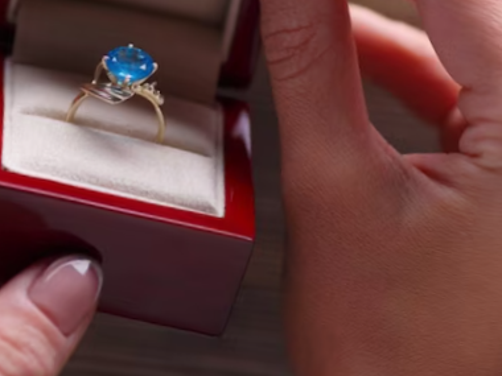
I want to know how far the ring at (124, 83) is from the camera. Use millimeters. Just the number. 330
